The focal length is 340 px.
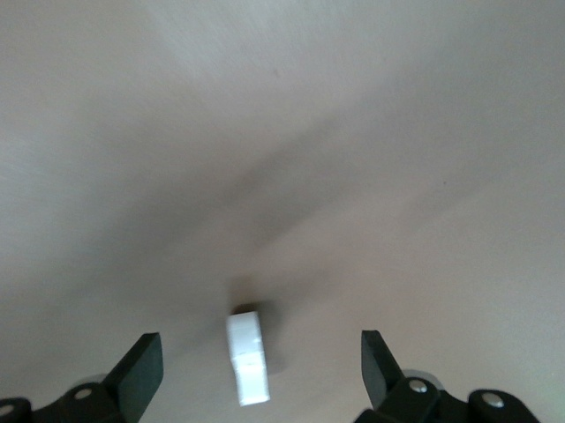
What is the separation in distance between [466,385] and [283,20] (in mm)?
319

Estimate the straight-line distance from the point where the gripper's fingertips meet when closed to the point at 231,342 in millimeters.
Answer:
66

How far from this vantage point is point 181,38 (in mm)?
166

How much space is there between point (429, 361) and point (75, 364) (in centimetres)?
26.4

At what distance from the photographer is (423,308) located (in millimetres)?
254

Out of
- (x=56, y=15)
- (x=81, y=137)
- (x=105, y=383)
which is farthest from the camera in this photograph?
(x=81, y=137)

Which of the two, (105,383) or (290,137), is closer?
(105,383)

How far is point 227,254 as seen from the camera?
0.214 metres

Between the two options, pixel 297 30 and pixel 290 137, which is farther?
pixel 290 137

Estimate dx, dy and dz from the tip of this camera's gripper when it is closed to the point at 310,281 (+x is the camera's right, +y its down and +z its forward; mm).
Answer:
(28, -13, 67)

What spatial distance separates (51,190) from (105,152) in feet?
0.123

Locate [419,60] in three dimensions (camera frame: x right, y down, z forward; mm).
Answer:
(74, -84, 186)

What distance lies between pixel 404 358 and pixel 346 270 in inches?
4.01

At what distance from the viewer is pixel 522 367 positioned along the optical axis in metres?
0.296

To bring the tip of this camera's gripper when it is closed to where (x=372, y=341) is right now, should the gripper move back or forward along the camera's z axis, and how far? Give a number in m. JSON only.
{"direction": "back", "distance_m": 0.030}

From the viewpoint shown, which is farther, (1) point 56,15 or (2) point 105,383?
(1) point 56,15

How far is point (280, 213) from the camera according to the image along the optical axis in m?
0.208

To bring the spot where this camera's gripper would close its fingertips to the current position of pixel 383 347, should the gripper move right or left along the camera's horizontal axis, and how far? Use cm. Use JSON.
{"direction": "right", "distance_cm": 4.8}

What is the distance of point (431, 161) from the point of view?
8.27 inches

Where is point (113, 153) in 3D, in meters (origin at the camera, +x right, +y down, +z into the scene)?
(-0.091, -0.032, 0.181)

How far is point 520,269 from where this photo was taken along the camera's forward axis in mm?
254

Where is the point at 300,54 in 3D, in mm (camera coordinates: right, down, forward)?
(8, -82, 176)

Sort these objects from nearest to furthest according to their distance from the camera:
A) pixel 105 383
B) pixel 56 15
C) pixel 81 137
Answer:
pixel 105 383, pixel 56 15, pixel 81 137

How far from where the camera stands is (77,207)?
0.620ft

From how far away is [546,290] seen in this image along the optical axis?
26.6 centimetres

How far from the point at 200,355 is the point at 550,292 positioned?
273mm

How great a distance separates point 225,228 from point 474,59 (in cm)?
17.3
